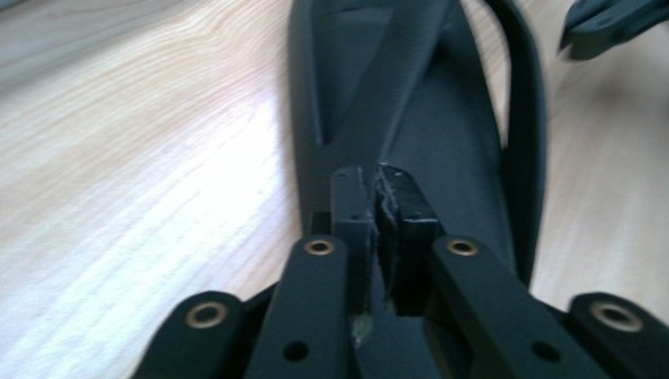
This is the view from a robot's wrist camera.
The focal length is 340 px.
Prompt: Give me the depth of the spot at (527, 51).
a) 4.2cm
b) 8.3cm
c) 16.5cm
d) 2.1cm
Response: c)

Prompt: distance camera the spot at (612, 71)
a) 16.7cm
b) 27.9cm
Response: b)

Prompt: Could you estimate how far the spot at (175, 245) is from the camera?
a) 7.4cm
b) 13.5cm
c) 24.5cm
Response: b)

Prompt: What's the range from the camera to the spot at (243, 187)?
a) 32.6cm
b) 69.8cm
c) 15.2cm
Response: c)

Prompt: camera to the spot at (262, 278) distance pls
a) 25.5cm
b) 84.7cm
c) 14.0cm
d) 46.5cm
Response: c)

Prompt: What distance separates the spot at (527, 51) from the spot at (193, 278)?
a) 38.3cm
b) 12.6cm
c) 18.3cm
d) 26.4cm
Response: c)

